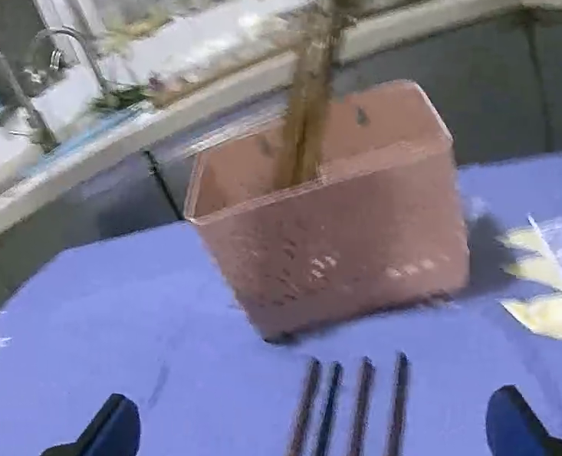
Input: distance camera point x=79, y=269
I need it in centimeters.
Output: Looks like 60.5cm.
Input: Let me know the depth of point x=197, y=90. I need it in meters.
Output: About 0.811m from the camera.
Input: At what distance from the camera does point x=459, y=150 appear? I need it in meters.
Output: About 0.860m from the camera.
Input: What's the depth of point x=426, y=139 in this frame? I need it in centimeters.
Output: It's 31.7cm away.
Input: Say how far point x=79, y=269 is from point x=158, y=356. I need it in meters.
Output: Somewhere around 0.308m.
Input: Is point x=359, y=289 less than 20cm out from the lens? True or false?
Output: false
